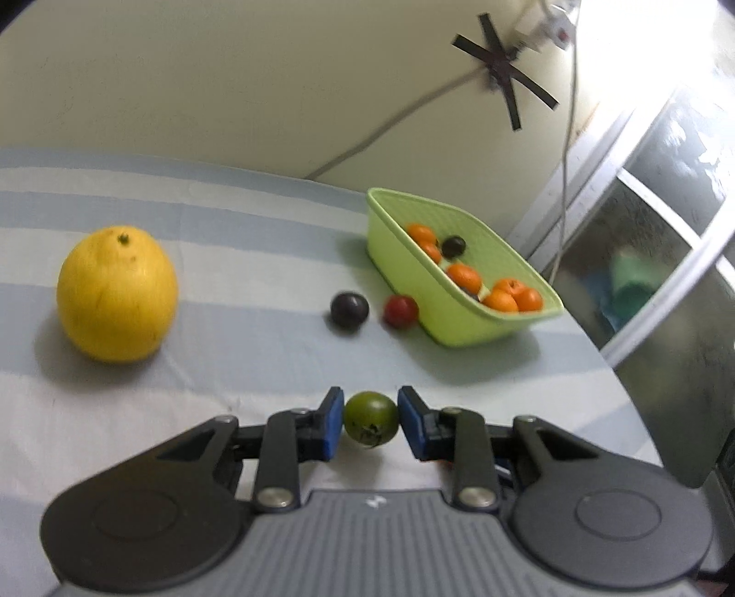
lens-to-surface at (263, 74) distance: 0.30 metres.
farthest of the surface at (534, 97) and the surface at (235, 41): The surface at (534, 97).
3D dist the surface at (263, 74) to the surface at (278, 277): 0.25 metres.
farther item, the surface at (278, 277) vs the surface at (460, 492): The surface at (278, 277).
